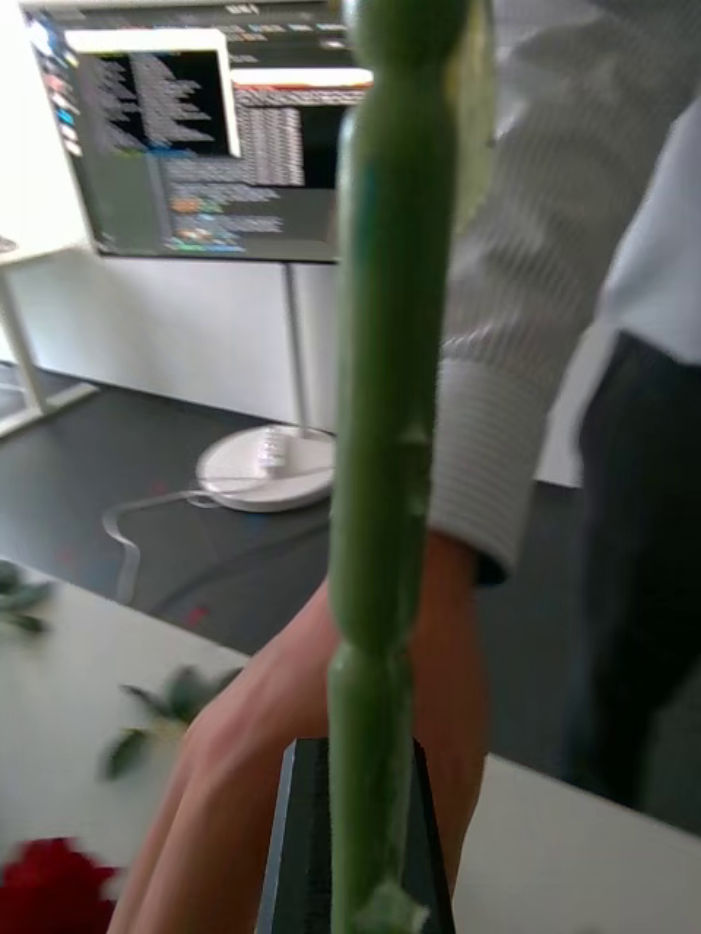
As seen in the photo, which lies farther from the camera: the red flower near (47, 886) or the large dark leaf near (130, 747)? In terms of distance to the camera, between the red flower near (47, 886) and the large dark leaf near (130, 747) the larger belongs to the large dark leaf.
